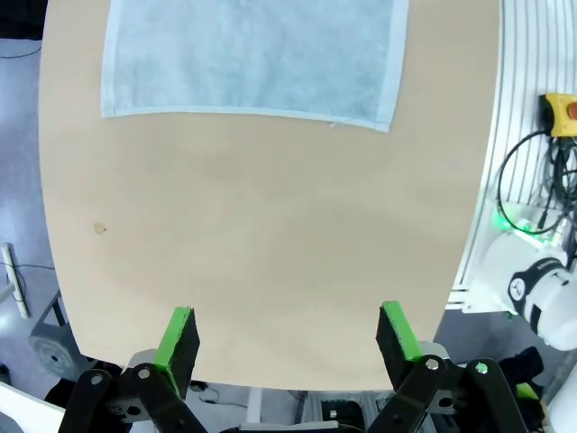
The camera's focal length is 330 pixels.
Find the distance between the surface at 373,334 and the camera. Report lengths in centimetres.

45.1 centimetres

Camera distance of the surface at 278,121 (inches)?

13.8 inches

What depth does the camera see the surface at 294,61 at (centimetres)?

32.7 centimetres

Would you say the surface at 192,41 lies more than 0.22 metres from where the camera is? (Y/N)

Y

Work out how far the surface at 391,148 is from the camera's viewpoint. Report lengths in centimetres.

36.1 centimetres

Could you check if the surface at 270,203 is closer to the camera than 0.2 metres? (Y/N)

N

